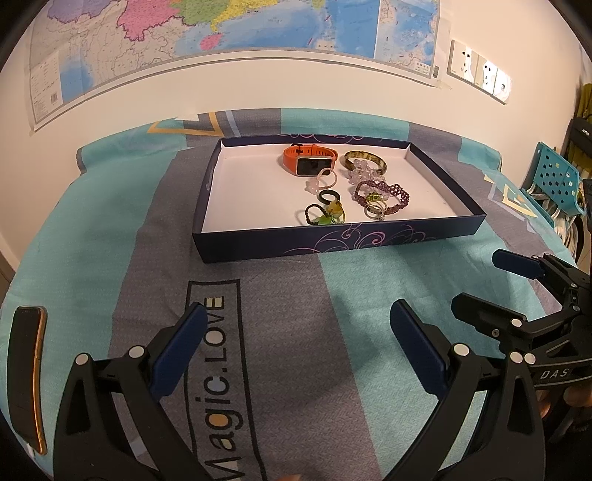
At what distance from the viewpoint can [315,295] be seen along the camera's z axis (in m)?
0.157

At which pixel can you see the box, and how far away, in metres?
(333, 242), 0.176 metres

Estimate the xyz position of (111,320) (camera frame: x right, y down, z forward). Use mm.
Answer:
(-141, 62, 120)

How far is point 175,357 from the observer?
0.068 metres

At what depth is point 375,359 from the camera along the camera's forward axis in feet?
0.407

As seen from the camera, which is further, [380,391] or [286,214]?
[286,214]

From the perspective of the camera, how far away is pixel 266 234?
0.513 ft

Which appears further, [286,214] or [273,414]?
[286,214]

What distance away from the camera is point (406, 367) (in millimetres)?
119

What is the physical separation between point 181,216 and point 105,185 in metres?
0.191

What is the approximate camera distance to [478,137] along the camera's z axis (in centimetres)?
41.1

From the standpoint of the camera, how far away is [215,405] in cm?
9.7

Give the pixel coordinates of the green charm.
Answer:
[326,218]

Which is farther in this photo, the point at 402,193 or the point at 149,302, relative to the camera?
the point at 402,193

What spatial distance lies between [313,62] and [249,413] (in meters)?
0.439

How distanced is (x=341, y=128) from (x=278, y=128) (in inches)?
4.37

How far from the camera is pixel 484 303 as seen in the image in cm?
9.5

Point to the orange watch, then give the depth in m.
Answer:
[309, 160], 0.247 m

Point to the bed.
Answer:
[93, 237]

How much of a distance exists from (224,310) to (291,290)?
4.9 centimetres

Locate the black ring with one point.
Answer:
(328, 195)

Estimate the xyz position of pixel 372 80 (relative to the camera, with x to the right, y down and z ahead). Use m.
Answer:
(0.134, -0.285, 0.323)
